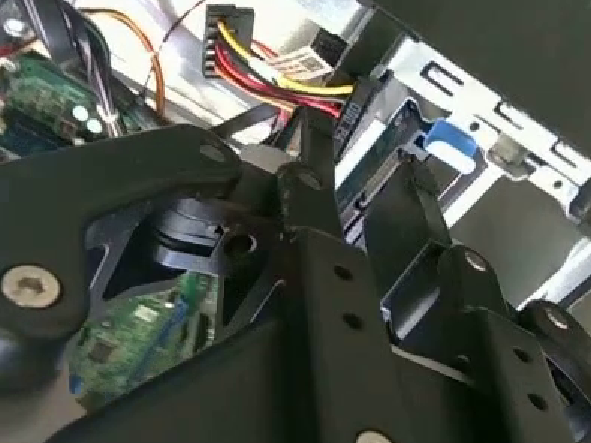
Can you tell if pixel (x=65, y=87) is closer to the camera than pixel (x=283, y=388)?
no
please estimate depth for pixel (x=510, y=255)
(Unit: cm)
25.5
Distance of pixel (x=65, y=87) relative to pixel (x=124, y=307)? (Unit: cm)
15.9
